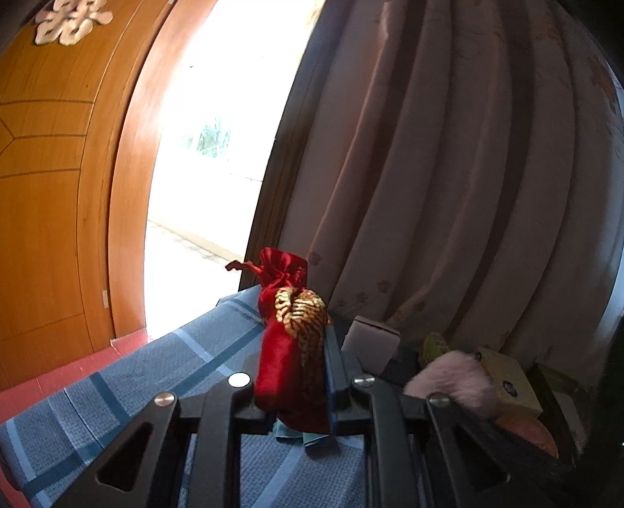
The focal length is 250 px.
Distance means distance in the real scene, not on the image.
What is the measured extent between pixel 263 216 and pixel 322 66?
11.55 inches

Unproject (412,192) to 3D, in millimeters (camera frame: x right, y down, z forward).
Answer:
(124, -77, 283)

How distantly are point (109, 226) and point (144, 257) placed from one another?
0.940 ft

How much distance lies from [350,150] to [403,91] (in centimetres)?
11.0

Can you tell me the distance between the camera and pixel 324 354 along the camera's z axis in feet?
0.313

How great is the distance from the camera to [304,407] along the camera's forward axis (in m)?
0.087

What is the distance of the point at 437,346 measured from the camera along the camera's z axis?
0.866ft

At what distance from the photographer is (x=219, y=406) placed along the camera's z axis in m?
0.059

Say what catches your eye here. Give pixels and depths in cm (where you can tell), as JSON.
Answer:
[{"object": "wooden door", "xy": [39, 197]}, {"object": "blue checked cloth", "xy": [148, 383], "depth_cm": 14.6}]

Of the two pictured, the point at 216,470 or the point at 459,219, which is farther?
the point at 459,219

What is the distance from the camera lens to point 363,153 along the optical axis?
28.0cm

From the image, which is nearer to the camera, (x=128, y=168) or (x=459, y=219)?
(x=459, y=219)

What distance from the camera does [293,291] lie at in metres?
0.120

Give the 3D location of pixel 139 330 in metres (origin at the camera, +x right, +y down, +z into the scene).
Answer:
(-0.933, 0.401, 1.052)

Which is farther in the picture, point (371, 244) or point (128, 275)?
point (128, 275)

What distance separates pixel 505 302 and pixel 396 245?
0.611 ft

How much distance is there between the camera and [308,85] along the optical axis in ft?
1.164

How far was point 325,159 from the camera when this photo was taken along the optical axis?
1.194 ft
